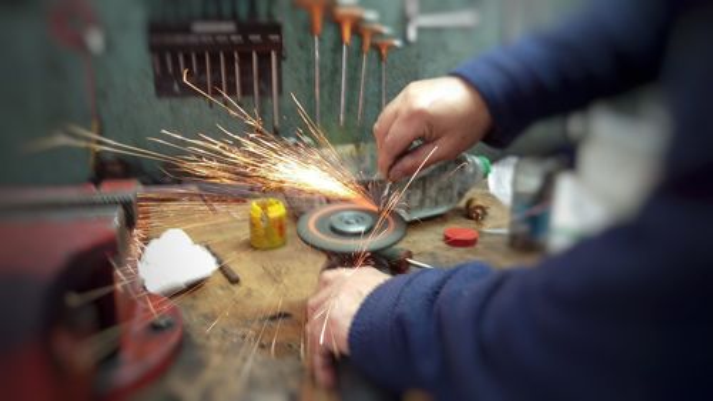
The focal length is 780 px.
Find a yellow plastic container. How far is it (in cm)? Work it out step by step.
Pixel: (267, 224)
Endpoints: (267, 199), (267, 249)
Apparent size = 249 − 199 = 50 px
Real size ≈ 6.1 cm
Depth = focal length × real size / apparent size = 780 × 6.1 / 50 = 95.2 cm
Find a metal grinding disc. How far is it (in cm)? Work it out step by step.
Pixel: (350, 229)
Endpoints: (297, 227), (405, 231)
Apparent size = √((405 − 297)² + (231 − 227)²) = 108 px
Real size ≈ 12.1 cm
Depth = focal length × real size / apparent size = 780 × 12.1 / 108 = 87.4 cm
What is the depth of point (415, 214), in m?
0.944
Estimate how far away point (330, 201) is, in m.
0.927
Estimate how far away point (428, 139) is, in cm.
83.2
